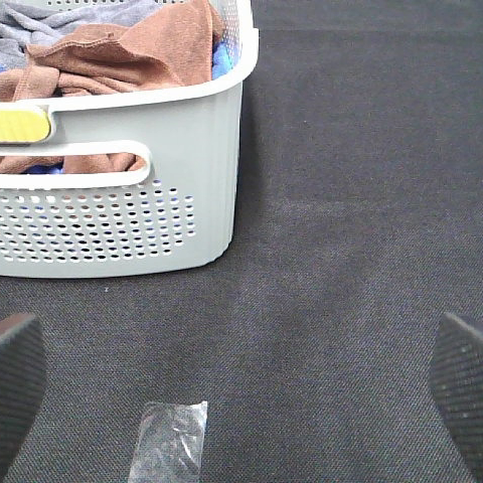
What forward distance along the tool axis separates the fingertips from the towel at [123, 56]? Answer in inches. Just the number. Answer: 14.3
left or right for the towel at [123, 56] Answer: left
